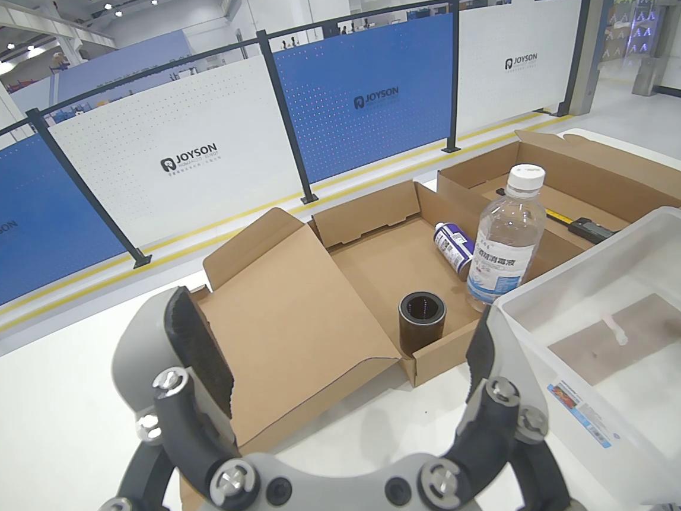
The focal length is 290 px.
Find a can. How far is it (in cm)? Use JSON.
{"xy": [452, 243], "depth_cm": 42.1}
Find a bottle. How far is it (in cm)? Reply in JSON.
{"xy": [506, 243], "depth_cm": 29.0}
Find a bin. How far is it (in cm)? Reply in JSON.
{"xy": [557, 374], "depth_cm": 23.0}
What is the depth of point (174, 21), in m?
2.636
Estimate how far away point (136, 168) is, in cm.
193.5
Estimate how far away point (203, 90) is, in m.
1.813
